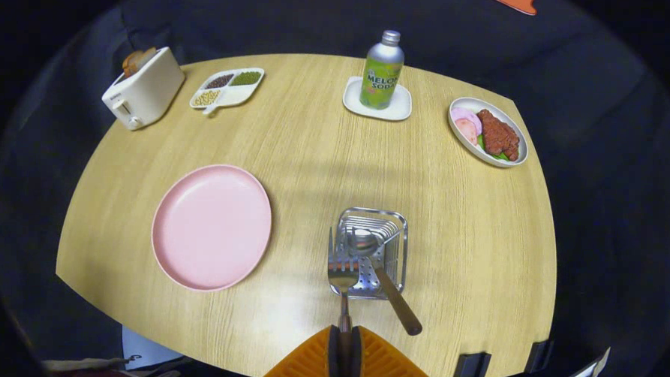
How far is the pink plate from me, looking through this camera in centimeters? No need to be exact. Reply in plain English. Don't guess: give "absent" if it isn't shown. Approximately 33cm.
What's the camera's distance to the green soda bottle in centimeters? No need to be exact. Reply in plain English. Don't guess: give "absent" if it isn't shown. 35cm or so.
Which lies at a shorter distance from the camera: point (478, 305) or point (265, 136)? Reply in plain English. That's point (478, 305).
Find the wooden table and give the pixel. Don't guess: give "absent" if it isn't shown. (461, 264)
